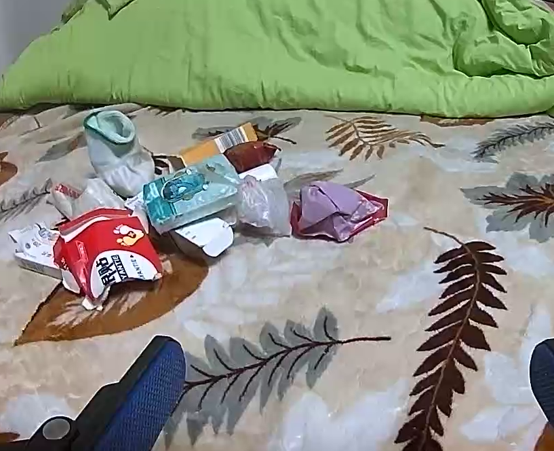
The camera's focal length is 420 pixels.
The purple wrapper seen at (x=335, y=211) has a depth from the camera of 13.3 in.
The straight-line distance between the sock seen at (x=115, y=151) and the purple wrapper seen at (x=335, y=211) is 9.4 in.
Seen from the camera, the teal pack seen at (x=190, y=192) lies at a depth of 12.8 in.
